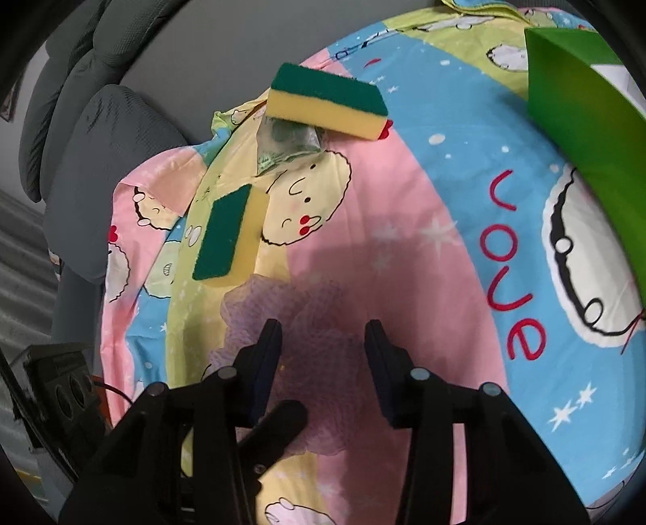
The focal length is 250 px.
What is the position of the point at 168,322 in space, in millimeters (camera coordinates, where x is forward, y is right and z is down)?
(287, -215, 81)

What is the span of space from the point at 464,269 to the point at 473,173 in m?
0.07

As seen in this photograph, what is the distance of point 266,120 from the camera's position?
0.20 metres

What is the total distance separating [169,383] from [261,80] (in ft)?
1.83

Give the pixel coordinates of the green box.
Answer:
(582, 121)

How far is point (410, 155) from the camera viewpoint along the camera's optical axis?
0.16 metres

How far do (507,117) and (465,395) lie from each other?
0.19 meters

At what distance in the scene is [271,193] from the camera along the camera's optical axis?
9.31 inches

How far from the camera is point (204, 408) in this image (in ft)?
0.20

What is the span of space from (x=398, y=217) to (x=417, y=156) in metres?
0.05

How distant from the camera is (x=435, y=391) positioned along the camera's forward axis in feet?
0.22

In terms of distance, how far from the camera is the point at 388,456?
3.91 inches

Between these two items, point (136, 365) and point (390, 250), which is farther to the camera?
point (136, 365)

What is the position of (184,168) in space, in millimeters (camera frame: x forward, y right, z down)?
(383, -260, -175)

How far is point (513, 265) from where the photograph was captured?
0.10 meters

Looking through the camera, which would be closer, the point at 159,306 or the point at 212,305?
the point at 212,305

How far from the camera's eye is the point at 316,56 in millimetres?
346
